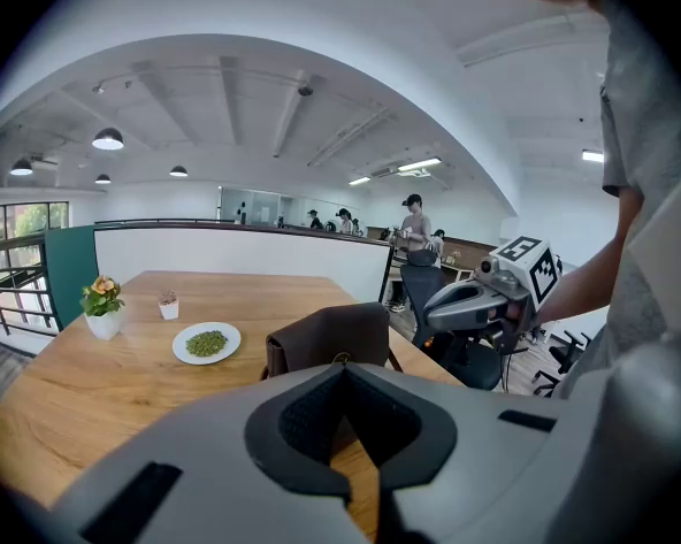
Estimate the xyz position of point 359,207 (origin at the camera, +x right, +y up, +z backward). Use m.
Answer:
(0.662, 2.261, -5.851)

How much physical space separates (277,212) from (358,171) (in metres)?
2.998

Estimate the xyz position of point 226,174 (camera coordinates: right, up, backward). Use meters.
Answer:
(-3.546, 3.054, -4.420)

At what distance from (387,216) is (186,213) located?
641.9 cm

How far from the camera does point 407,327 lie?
2262 mm

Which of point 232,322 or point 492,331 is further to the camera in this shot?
point 232,322

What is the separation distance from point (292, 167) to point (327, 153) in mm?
1452

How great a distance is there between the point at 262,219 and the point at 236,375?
236.56 inches

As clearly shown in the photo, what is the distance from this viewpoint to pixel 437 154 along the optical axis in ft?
10.052

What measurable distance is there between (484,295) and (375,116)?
3813 mm

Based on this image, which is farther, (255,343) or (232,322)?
(232,322)

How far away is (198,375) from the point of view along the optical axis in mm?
239

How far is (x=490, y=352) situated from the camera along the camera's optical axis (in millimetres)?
900

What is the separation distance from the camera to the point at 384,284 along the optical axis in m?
1.285

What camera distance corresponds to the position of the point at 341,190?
5.718m

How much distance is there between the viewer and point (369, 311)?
8.06 inches

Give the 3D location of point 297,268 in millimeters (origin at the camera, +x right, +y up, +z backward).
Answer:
(-243, 20, -962)

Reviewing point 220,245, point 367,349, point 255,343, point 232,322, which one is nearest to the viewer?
point 367,349

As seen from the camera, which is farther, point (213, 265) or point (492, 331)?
point (213, 265)

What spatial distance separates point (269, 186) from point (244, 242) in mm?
5255

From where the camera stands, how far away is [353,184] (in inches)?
221.56

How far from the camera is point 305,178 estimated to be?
209.06 inches

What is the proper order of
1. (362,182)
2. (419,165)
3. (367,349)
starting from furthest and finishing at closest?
(362,182)
(419,165)
(367,349)
